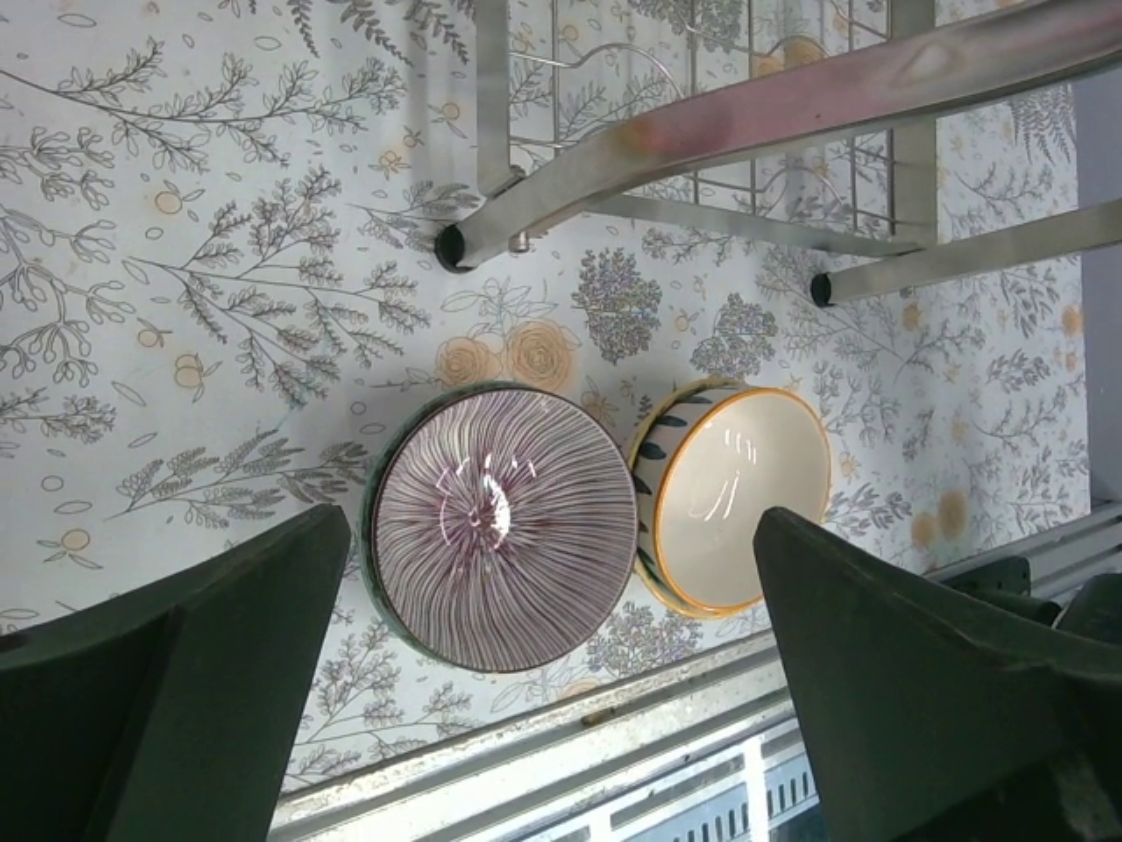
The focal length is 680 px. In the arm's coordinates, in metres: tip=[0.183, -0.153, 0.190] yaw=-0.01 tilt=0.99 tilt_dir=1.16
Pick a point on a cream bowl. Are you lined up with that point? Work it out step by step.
Cream bowl: at (733, 451)
Going straight down, the gripper lands at: (389, 481)
Error right in the picture ≈ 0.186 m
Error up in the picture ≈ 0.008 m
Picture right, in the arm's axes = (cos(yaw), sin(yaw)) = (cos(-0.01), sin(-0.01)) = (1.000, -0.010)
Picture up, in the arm's axes = (-sin(yaw), cos(yaw)) = (0.010, 1.000)
Move = error right · picture right + error up · picture up = 0.186 · (1.000, -0.010) + 0.008 · (0.010, 1.000) = (0.186, 0.006) m
Target = tip + move = (0.183, -0.153) + (0.186, 0.006) = (0.369, -0.147) m
Length of the move = √(0.186² + 0.006²) = 0.186 m
Lined up (within 0.02 m)? 0.186 ≥ 0.02, so no
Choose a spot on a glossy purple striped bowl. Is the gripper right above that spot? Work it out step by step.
Glossy purple striped bowl: at (500, 513)
Going straight down, the gripper lands at: (389, 481)
Error right in the picture ≈ 0.062 m
Error up in the picture ≈ -0.019 m
Picture right, in the arm's axes = (cos(yaw), sin(yaw)) = (cos(-0.01), sin(-0.01)) = (1.000, -0.010)
Picture up, in the arm's axes = (-sin(yaw), cos(yaw)) = (0.010, 1.000)
Move = error right · picture right + error up · picture up = 0.062 · (1.000, -0.010) + (-0.019) · (0.010, 1.000) = (0.062, -0.020) m
Target = tip + move = (0.183, -0.153) + (0.062, -0.020) = (0.245, -0.173) m
Length of the move = √(0.062² + (-0.020)²) = 0.065 m
Lined up (within 0.02 m)? 0.065 ≥ 0.02, so no
